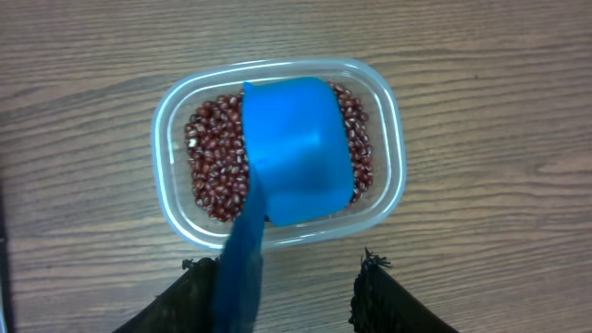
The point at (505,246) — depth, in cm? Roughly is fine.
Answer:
28 centimetres
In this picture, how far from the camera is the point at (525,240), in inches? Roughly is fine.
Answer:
11 inches
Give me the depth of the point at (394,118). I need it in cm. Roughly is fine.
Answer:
20 centimetres
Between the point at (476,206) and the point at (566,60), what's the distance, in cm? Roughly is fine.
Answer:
17 centimetres
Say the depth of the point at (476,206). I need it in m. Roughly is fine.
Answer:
0.28 metres
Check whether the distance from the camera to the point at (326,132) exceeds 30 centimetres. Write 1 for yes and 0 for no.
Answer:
0
